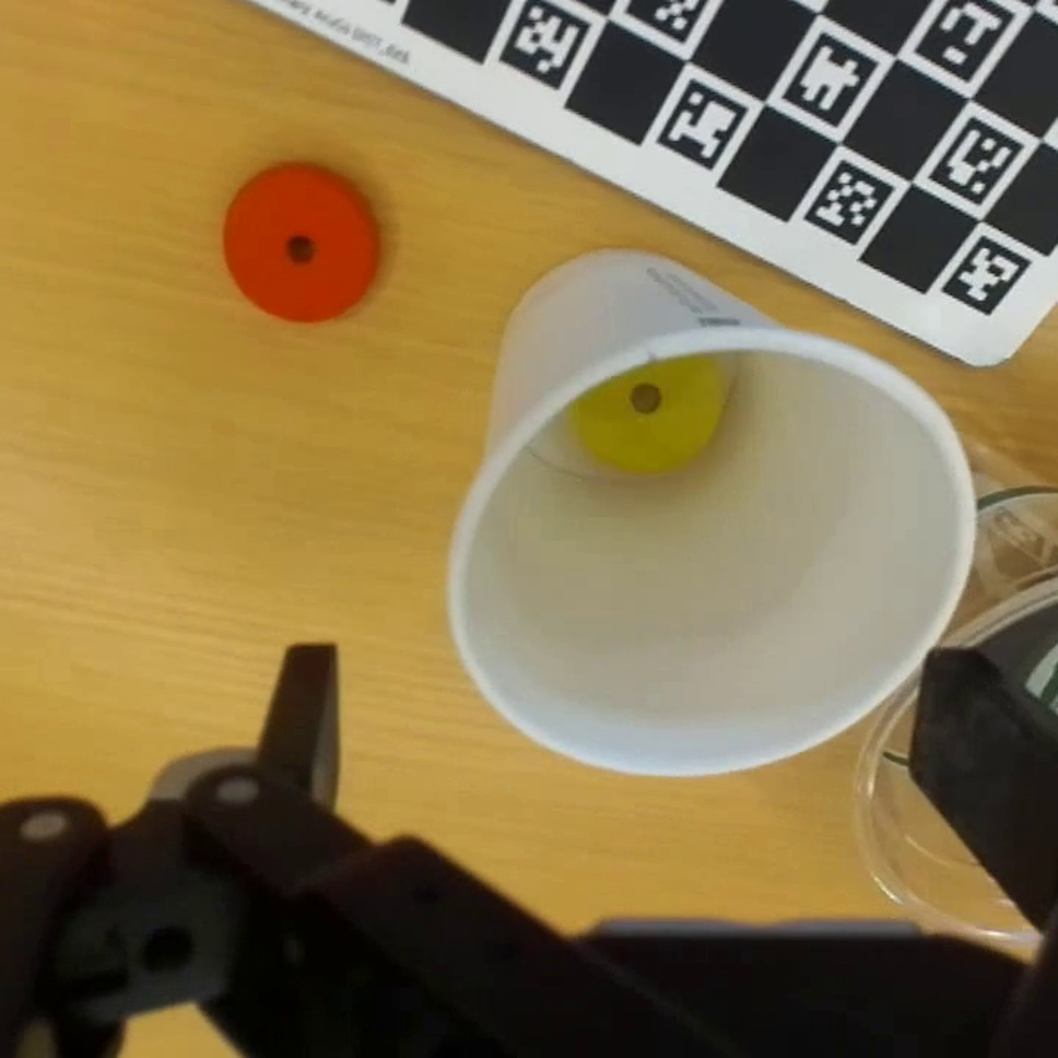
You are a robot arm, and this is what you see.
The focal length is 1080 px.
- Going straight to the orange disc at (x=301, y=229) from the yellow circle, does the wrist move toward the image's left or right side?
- left
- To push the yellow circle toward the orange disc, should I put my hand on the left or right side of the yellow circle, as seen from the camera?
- right
